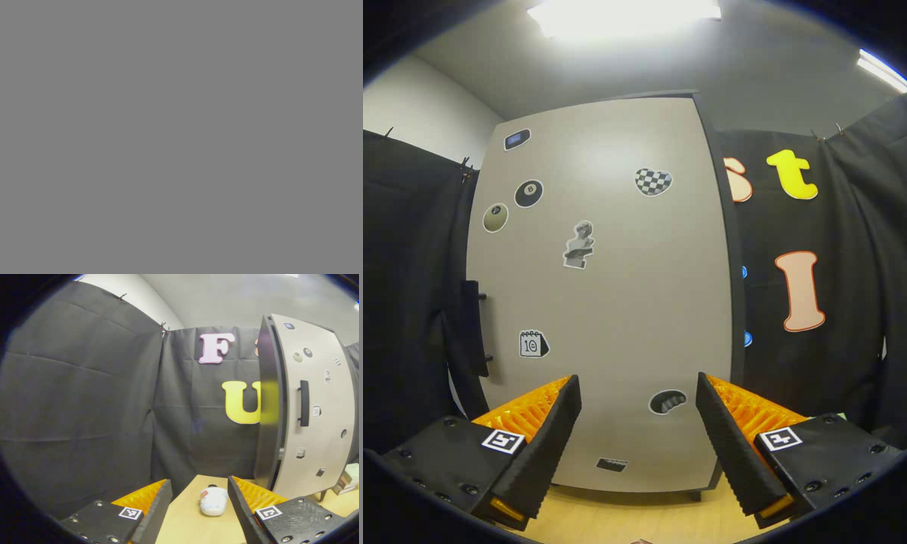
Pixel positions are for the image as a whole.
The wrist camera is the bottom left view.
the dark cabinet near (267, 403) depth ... 526 mm
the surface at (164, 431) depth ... 1056 mm
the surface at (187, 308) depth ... 2092 mm
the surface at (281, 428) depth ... 362 mm
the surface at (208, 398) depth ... 978 mm
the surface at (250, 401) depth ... 859 mm
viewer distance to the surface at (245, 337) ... 968 mm
